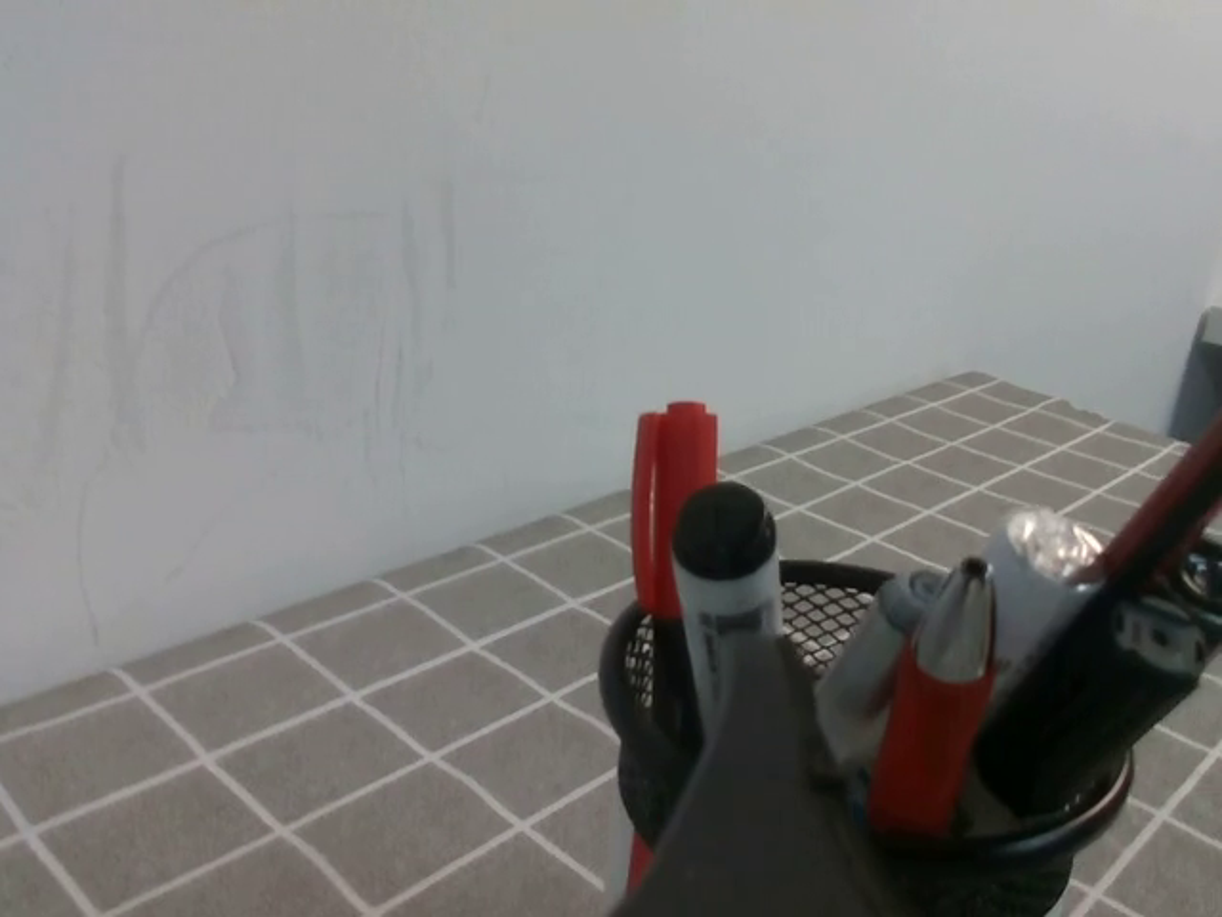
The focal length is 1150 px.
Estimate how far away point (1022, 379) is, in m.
0.80
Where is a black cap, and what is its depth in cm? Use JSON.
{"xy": [722, 530], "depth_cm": 16.3}
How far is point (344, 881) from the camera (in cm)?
28.5
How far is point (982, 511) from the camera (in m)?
0.53
